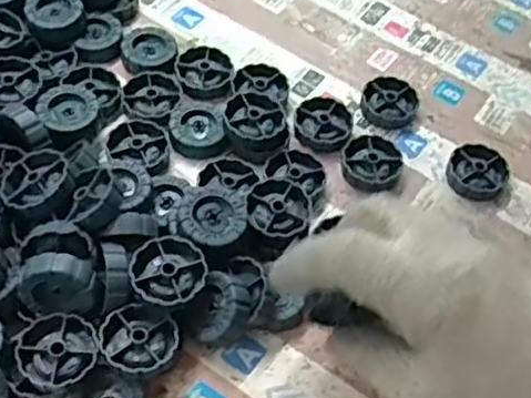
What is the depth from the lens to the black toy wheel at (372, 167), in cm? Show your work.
Edges: (340, 163), (403, 163)
Physical size across the line of sight ≈ 4.0 cm
Apparent size = 403 - 340 = 63 px
Focal length ≈ 690 px
Depth = focal length × physical size / apparent size = 690 × 4.0 / 63 = 43.8 cm
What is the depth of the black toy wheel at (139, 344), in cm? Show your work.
Edges: (98, 339), (181, 339)
Physical size across the line of sight ≈ 4.3 cm
Apparent size = 181 - 98 = 83 px
Depth = focal length × physical size / apparent size = 690 × 4.3 / 83 = 35.7 cm
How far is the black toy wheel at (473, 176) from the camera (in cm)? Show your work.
Edges: (445, 172), (509, 172)
Physical size across the line of sight ≈ 4.2 cm
Apparent size = 509 - 445 = 64 px
Depth = focal length × physical size / apparent size = 690 × 4.2 / 64 = 45.3 cm
